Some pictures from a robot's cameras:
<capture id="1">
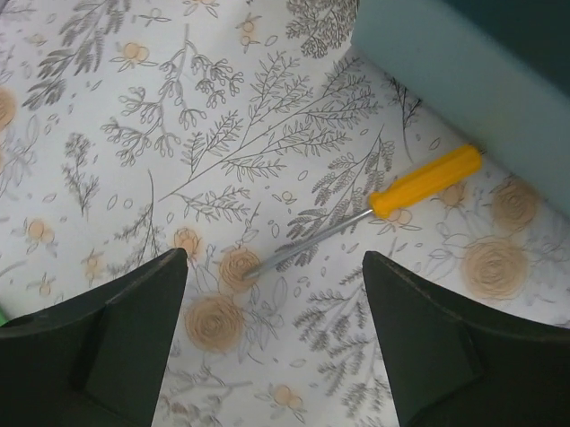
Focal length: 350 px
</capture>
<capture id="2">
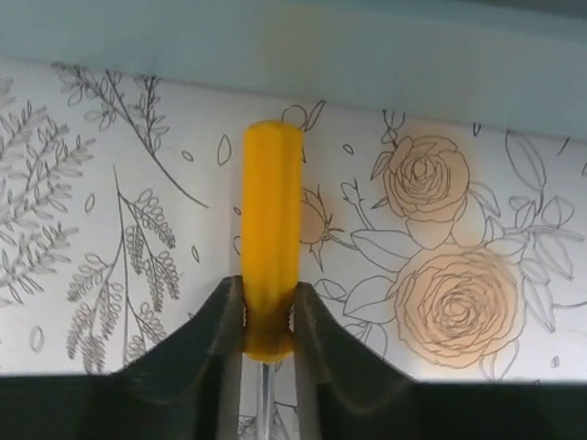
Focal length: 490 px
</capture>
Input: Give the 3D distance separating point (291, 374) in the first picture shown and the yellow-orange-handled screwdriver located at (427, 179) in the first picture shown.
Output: It comes to 5.9 in.
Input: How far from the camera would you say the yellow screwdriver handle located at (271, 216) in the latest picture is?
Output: Close to 5.3 in.
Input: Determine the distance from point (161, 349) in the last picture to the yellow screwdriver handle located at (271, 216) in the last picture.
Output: About 2.2 in.
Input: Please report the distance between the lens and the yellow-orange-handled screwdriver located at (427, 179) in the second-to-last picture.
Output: Estimated at 8.1 in.
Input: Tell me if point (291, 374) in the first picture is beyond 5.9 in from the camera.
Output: Yes.
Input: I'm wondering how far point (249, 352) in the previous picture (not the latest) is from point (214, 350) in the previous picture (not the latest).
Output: About 0.9 in, straight-line.
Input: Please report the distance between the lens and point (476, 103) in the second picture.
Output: About 5.5 in.
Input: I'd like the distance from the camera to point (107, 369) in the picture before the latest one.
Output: Point (107, 369) in the picture before the latest one sits about 3.1 in away.
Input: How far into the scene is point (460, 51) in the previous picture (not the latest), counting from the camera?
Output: 5.9 in, roughly.
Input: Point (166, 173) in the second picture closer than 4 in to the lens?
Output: No.
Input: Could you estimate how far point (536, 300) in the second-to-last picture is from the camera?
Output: About 8.6 in from the camera.
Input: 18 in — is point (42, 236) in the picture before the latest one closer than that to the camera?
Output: Yes.
